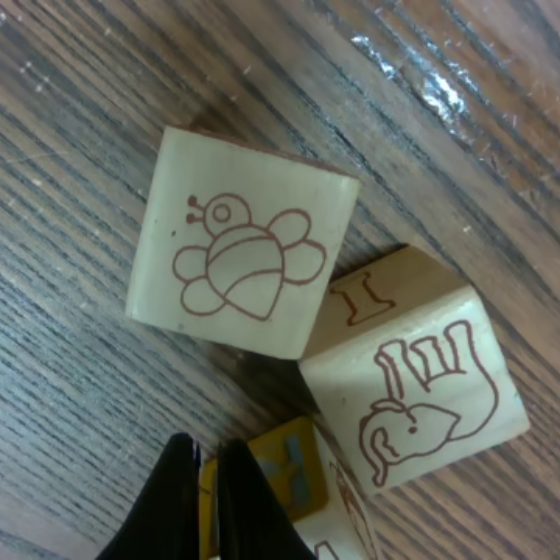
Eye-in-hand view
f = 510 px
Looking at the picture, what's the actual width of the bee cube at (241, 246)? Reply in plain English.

In reality, the bee cube at (241, 246) is 2.9cm wide.

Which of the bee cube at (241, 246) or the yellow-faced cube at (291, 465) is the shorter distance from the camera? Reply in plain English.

Of the bee cube at (241, 246) and the yellow-faced cube at (291, 465), the shallower in depth is the bee cube.

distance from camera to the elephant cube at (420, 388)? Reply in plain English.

The estimated depth of the elephant cube at (420, 388) from the camera is 8.2cm.

